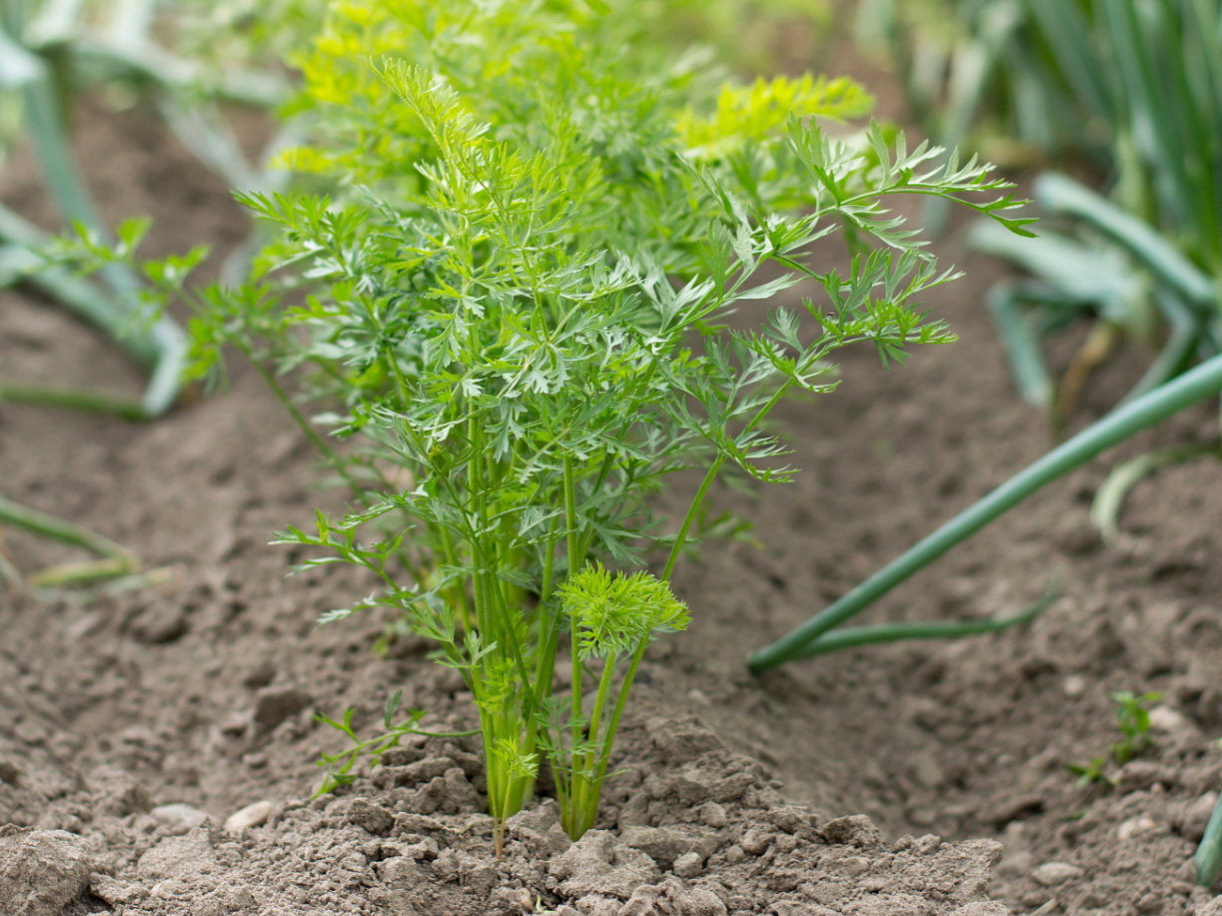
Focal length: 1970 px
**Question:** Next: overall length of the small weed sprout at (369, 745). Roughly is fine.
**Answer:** about 4 cm

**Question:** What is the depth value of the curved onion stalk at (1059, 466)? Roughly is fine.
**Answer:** about 65 cm

